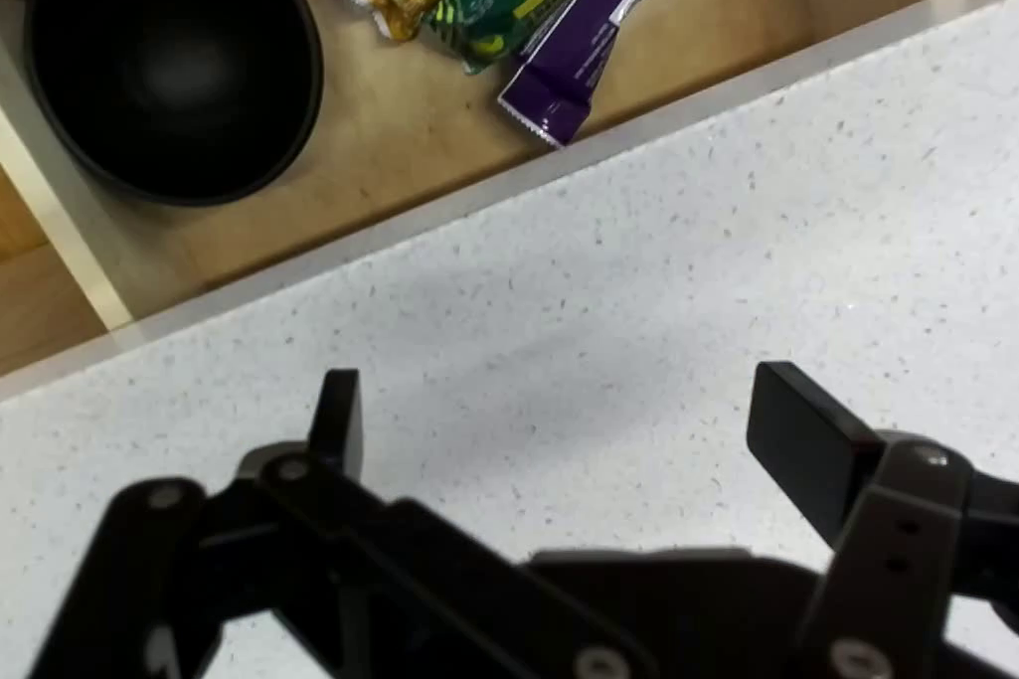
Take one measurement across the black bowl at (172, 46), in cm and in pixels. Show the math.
Real span ≈ 12.0 cm
Edges: (32, 84), (321, 84)
Span in the image = 321 - 32 = 289 px
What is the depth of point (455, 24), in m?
0.32
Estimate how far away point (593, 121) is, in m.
0.37
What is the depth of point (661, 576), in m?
0.09
